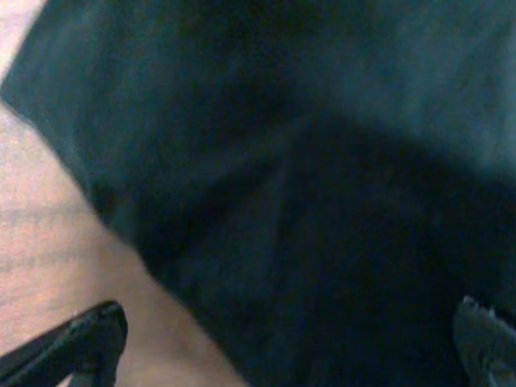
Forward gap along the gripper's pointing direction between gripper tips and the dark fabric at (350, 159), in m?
0.028 m.
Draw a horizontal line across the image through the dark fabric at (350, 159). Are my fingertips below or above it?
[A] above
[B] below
[B]
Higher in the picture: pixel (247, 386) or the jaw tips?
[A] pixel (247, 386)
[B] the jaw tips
[B]
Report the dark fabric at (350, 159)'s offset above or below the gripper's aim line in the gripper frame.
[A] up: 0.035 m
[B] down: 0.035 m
[A]
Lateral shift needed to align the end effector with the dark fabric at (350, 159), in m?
Right: 0.019 m.
